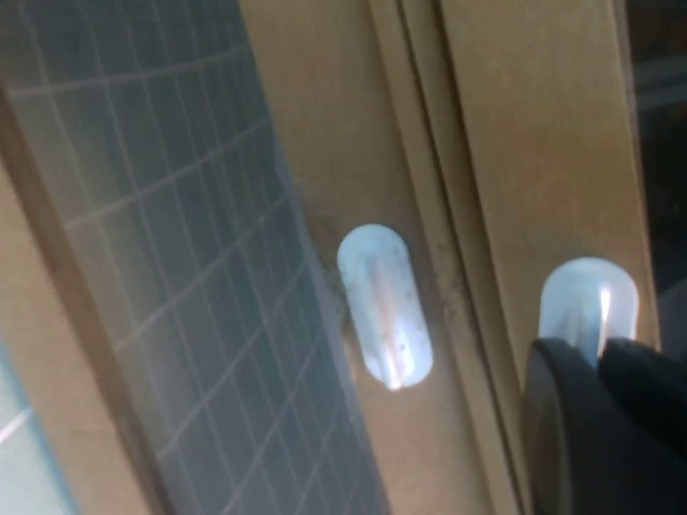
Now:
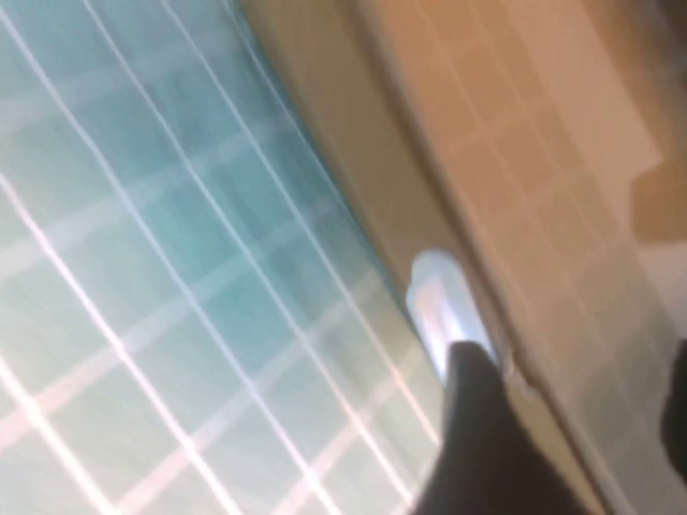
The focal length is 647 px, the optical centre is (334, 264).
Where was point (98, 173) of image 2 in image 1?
out of view
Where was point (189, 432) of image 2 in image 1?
out of view
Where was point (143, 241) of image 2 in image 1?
out of view
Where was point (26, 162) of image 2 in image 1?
out of view
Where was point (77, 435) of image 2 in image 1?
out of view
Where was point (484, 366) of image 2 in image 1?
on the gripper
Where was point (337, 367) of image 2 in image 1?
out of view
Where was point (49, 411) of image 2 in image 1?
out of view
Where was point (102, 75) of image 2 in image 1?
out of view
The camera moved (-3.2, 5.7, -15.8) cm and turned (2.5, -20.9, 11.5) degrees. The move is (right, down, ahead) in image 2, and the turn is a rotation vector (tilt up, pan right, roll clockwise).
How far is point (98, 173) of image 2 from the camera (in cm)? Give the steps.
Same point in image 1: out of view, so can't triangulate
Depth by eye ≈ 29.3 cm
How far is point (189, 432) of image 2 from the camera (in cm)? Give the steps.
Same point in image 1: out of view, so can't triangulate
Depth by eye ≈ 28.2 cm
